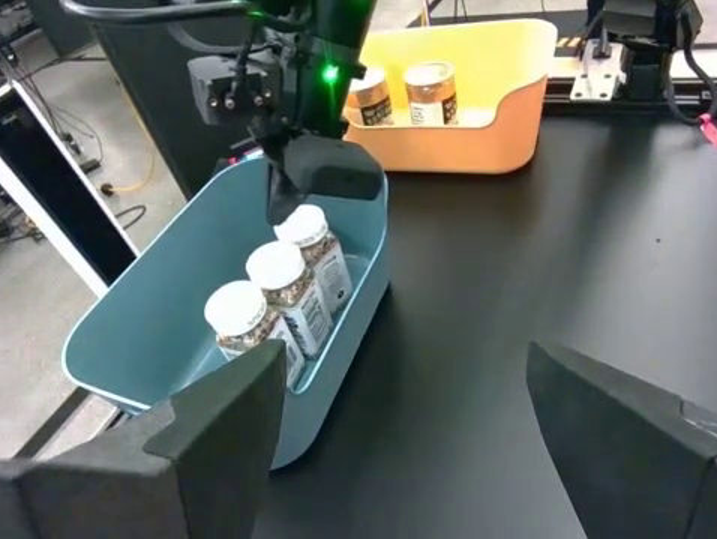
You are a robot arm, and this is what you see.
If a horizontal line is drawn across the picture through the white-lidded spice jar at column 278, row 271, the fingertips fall below it.
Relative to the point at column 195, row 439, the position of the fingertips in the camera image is higher.
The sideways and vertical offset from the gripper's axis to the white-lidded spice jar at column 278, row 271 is 7.9 cm to the left and 7.4 cm down.
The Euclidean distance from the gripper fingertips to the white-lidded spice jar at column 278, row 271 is 28.8 cm.
